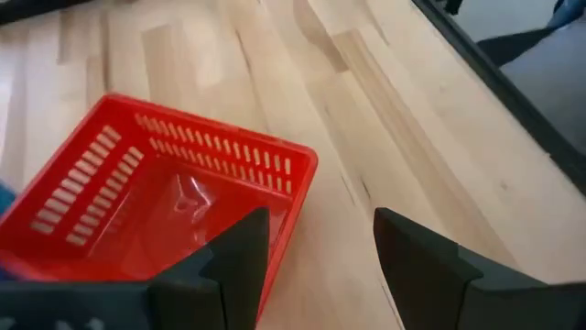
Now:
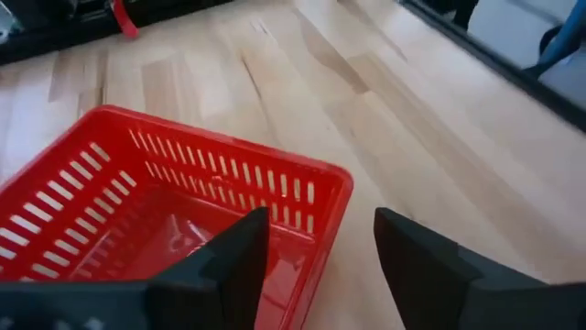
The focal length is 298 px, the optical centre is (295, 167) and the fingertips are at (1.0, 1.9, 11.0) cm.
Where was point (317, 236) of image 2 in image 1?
[292, 197]
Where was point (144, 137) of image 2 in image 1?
[149, 120]
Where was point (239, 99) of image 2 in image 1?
[231, 72]
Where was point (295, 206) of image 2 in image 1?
[276, 174]
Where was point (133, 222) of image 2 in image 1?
[144, 187]
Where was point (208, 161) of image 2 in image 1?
[204, 140]
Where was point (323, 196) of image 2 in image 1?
[297, 169]
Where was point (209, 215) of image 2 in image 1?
[206, 180]
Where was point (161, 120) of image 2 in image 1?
[165, 108]
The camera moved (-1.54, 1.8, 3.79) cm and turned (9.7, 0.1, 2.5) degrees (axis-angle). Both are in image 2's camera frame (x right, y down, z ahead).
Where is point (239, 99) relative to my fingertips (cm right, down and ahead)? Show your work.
In image 1: (231, 72)
Lens distortion: small
With the camera's turn undone = (231, 72) rotated by (-9.7, -0.1, -2.5) degrees = (230, 128)
Disparity in y = 128 − 99 = 29 px
Pixels from centre = 128 − 167 = -39 px
Depth = (focal length × move down − pixels from centre × move ahead) ÷ disparity = (298 × 1.8 − (-39) × 3.79) ÷ 29 = (536.4 − (-147.81)) ÷ 29 = 684.21 ÷ 29 = 23.6 cm
Right of the camera = (x − centre x) × depth ÷ focal length = (239 − 295) × 23.6 ÷ 298 = -4.4 cm
Down from the camera = (y − centre y) × depth ÷ focal length = (99 − 167) × 23.6 ÷ 298 = -5.4 cm
From the fingertips = (right, down, depth) − fingertips = (-4.4, -5.4, 23.6) − (1.0, 1.9, 11.0) = (-5.4, -7.3, 12.6) cm
Between the fingers? no
